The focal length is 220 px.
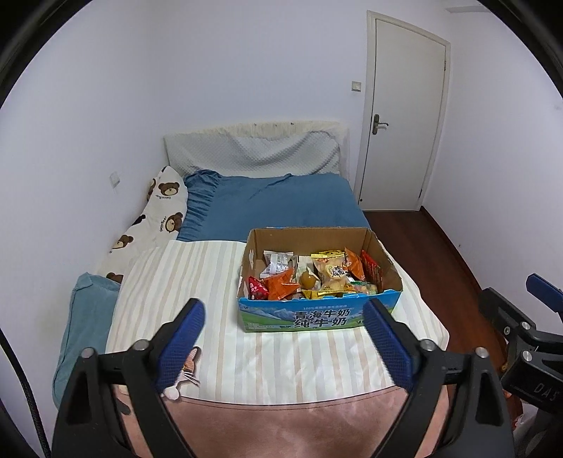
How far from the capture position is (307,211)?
1.31 metres

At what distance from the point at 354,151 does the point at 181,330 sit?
1.88 metres

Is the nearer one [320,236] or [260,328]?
[260,328]

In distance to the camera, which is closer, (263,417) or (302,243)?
(263,417)

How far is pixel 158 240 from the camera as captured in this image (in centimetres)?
110.0

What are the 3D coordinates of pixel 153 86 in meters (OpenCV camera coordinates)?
(-0.968, -1.138, 1.123)

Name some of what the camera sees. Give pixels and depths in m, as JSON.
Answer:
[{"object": "brown egg-shaped snack", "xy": [307, 280], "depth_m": 0.501}, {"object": "cardboard box", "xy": [318, 319], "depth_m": 0.404}, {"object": "pale cracker bag", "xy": [333, 271], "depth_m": 0.477}, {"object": "white wrapper", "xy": [278, 262], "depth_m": 0.553}, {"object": "orange packet", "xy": [282, 284], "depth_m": 0.474}, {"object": "red packet", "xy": [257, 287], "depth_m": 0.480}]

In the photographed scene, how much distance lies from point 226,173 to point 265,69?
0.88 meters

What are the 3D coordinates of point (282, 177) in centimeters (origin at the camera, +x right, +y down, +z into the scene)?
(0.5, -46.5, 163.3)

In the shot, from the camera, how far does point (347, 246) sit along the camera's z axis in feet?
1.96

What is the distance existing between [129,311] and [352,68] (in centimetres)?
188.2

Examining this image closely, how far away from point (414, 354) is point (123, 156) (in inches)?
58.81

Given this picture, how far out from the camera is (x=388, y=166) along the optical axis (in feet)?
5.74

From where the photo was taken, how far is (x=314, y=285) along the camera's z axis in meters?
0.51

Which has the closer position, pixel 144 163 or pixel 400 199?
pixel 144 163

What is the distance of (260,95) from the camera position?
4.422 ft

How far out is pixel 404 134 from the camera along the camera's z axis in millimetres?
1529

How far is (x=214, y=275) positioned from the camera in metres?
0.56
